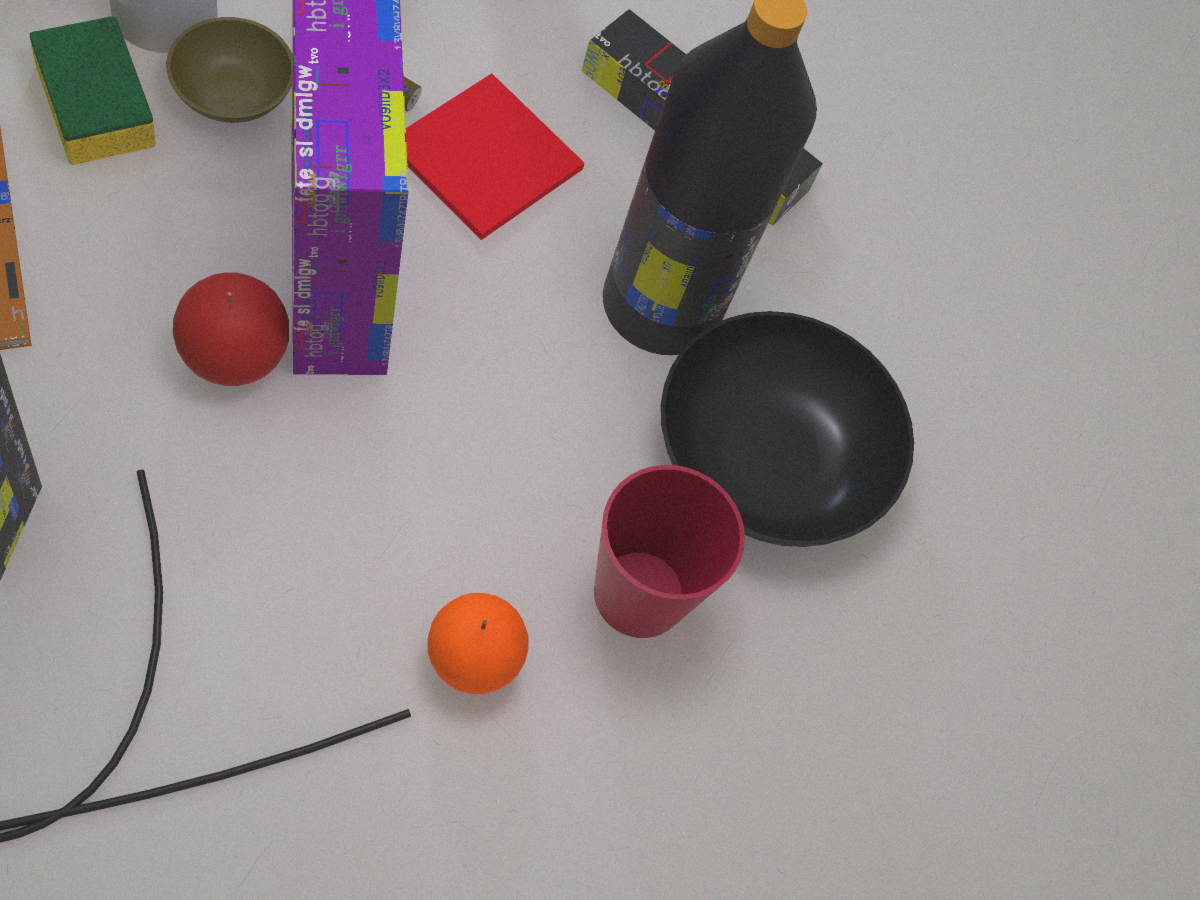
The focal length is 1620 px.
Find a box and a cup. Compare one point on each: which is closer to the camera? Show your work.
Box: at (346, 183), depth ≈ 90.1 cm
Cup: at (664, 548), depth ≈ 105.7 cm
Compare the depths: 90.1 < 105.7
Closer: box
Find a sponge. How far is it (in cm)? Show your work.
Pixel: (93, 90)
Edges: (71, 24), (115, 154)
Span in the image = sqrt((115 - 71)^2 + (154 - 24)^2) = 137 px
True span ≈ 9.9 cm
Depth = focal length * true span / span in the image = 1620 * 9.9 / 137 = 117.1 cm
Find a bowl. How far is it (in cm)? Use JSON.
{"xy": [230, 69], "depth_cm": 117.9}
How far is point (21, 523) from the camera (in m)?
0.998
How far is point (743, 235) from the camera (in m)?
1.015
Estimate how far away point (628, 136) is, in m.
1.220
